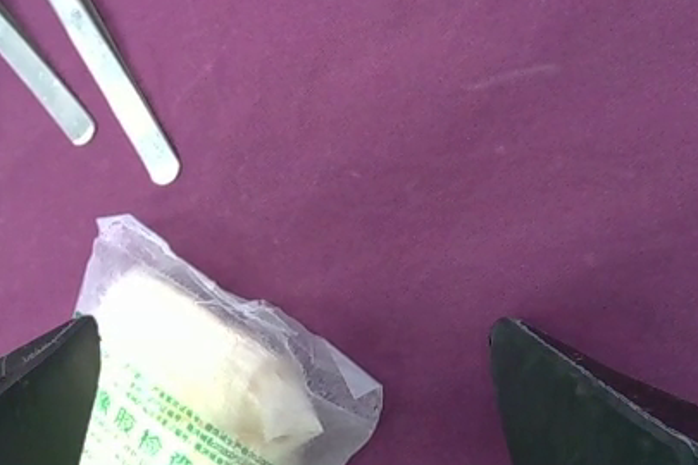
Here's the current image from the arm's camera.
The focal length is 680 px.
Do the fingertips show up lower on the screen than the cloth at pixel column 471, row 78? yes
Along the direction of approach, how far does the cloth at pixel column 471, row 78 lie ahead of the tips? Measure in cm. about 5.2 cm
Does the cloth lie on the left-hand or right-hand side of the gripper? right
